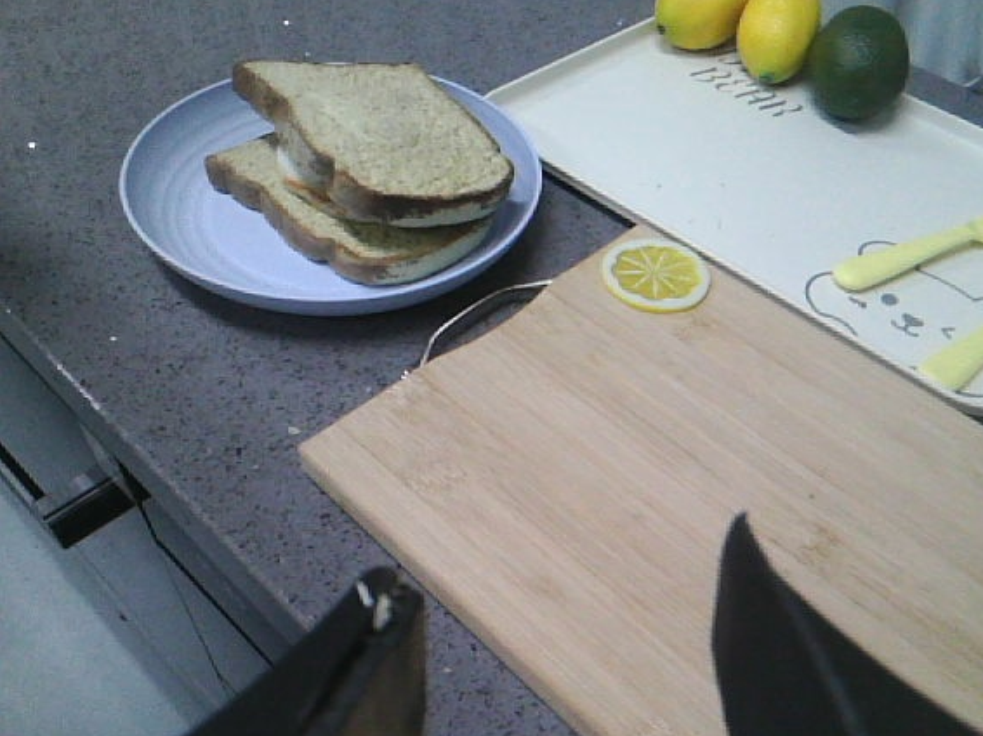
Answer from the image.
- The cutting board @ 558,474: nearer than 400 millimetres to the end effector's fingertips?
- yes
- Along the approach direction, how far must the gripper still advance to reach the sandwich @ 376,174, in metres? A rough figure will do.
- I'd say 0.33 metres.
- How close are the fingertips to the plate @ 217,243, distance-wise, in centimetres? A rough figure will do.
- About 41 centimetres.
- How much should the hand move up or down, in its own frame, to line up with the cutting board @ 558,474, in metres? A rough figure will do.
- The gripper should go 0.09 metres down.
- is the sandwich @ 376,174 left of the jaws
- yes
